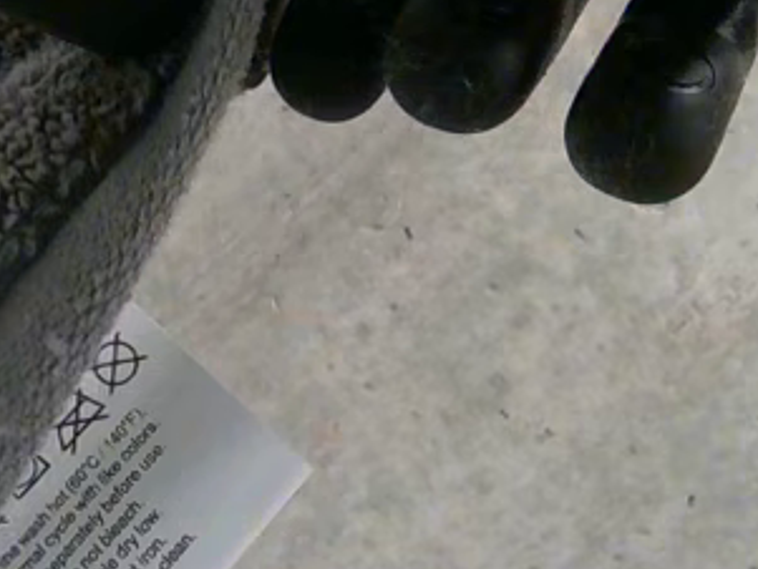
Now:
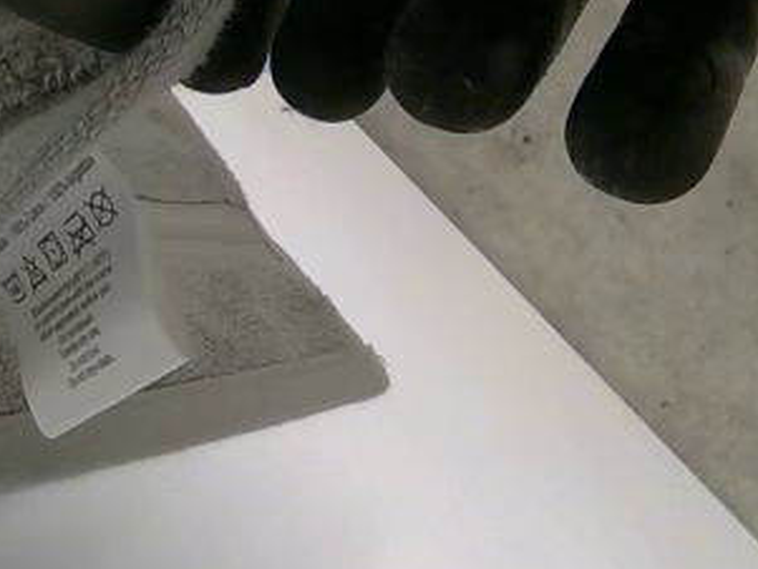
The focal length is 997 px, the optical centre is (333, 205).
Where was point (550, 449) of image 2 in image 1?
out of view
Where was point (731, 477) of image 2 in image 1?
out of view
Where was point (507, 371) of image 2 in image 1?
out of view
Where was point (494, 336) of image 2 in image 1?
out of view
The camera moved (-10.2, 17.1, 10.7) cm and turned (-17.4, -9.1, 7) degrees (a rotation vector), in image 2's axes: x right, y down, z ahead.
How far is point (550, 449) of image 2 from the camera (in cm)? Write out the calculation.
Match in image 1: out of view, so can't triangulate
Depth ~ 50.2 cm
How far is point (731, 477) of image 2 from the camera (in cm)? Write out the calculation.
Match in image 1: out of view, so can't triangulate
Depth ~ 63.3 cm
